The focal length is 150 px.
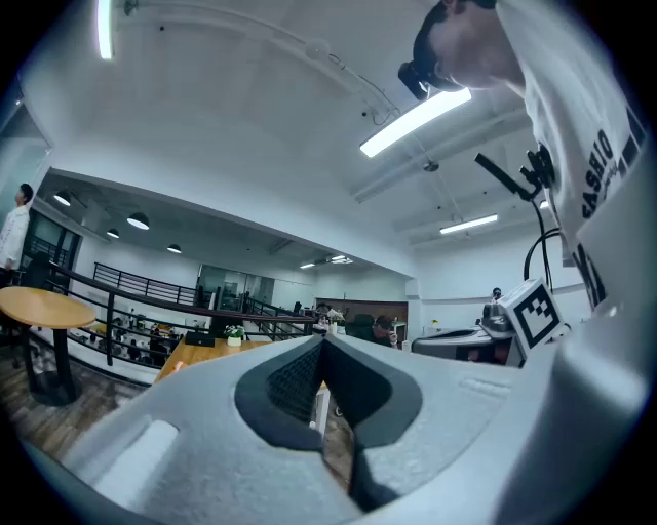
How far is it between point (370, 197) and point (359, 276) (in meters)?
3.872

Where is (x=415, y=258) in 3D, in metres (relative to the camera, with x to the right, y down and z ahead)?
(2.924, -0.049, 4.605)

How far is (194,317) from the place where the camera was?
15.134ft

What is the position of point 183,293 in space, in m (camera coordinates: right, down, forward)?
(-5.947, 1.412, 5.152)

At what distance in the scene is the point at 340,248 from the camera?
2.703 metres

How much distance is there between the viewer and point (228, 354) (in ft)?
3.286

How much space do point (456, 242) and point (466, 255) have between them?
0.495 m

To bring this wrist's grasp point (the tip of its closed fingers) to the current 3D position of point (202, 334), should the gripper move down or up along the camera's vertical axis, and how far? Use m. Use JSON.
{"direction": "down", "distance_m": 0.591}

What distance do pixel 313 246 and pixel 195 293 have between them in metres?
6.325

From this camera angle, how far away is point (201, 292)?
564.3 centimetres

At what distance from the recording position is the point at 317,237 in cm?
246.2

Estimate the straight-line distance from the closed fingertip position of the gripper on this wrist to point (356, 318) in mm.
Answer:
2074

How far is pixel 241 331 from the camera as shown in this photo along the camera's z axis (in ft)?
4.278

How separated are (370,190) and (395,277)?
335.7 cm

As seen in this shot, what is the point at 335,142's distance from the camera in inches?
85.85

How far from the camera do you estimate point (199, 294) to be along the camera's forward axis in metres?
5.587

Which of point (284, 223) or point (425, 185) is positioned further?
point (425, 185)

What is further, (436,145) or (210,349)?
(436,145)

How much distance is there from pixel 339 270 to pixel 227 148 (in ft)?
19.888

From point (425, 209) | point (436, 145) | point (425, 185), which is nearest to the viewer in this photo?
point (436, 145)

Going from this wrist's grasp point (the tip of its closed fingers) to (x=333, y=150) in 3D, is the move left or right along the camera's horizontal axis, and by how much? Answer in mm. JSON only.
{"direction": "right", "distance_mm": 139}

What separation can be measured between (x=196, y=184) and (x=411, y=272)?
5.140 m

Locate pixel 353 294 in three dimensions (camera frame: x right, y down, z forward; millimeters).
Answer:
(1209, 1435, 6319)

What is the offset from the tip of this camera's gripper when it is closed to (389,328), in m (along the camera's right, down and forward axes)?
(0.679, 0.670, 1.388)

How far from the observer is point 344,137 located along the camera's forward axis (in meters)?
2.093

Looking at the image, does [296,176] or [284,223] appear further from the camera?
[296,176]

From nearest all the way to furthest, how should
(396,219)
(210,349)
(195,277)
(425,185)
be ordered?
1. (210,349)
2. (425,185)
3. (396,219)
4. (195,277)
